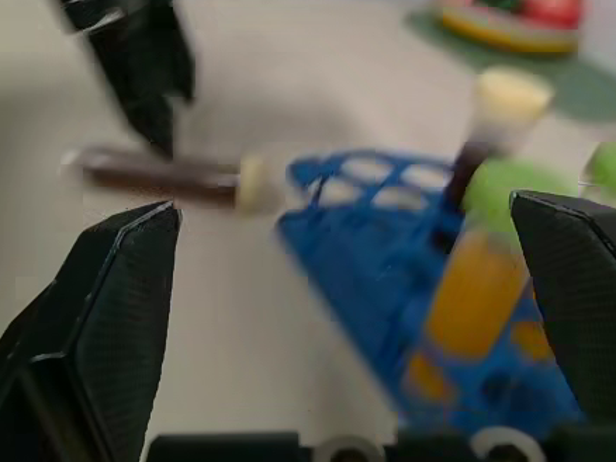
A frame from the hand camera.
Camera-wise, the spot at <159, 107> or the spot at <175, 215>, which is closer?

The spot at <175, 215>, by the look of it.

How far are the spot at <159, 107> and the spot at <175, 215> from each other, in cm?

roughly 18.6 cm

depth of the spot at <611, 70>
Answer in cm.

I'd estimate 67.3 cm.

